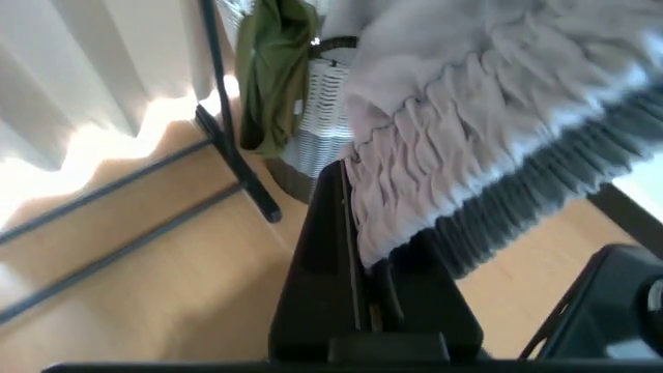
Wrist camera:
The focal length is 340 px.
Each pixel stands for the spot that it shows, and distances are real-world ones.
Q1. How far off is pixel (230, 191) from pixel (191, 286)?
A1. 24.0 cm.

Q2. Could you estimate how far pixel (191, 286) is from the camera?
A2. 73.0 cm.

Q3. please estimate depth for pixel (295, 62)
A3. 44.7 cm.

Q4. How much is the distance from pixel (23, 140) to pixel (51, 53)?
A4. 20.5 cm.

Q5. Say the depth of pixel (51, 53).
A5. 61.1 cm.

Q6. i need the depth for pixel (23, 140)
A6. 68.8 cm.

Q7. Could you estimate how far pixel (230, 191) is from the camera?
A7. 84.3 cm.

